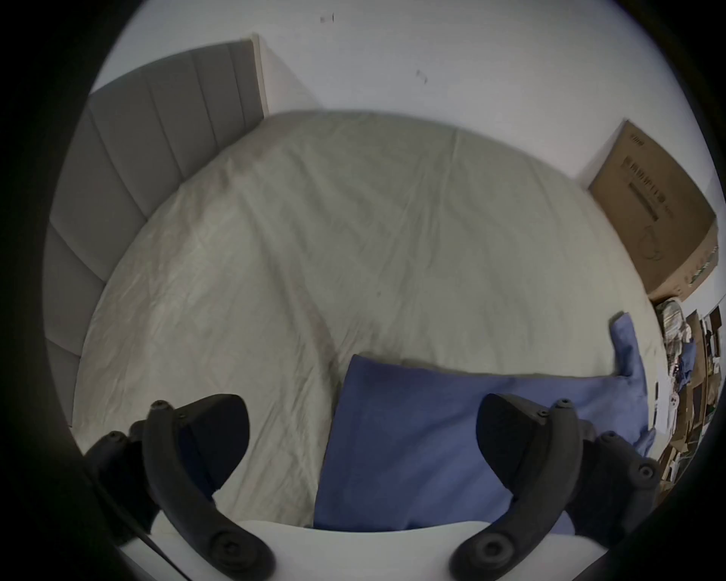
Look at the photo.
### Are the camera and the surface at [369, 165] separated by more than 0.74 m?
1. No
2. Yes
1. No

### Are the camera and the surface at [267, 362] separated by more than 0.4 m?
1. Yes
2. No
2. No

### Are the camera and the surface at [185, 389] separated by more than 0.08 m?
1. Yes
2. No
1. Yes

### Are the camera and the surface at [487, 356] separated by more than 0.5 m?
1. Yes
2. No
2. No

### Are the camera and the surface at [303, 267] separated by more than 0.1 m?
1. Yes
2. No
1. Yes

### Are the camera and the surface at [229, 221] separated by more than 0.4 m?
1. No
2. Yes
1. No

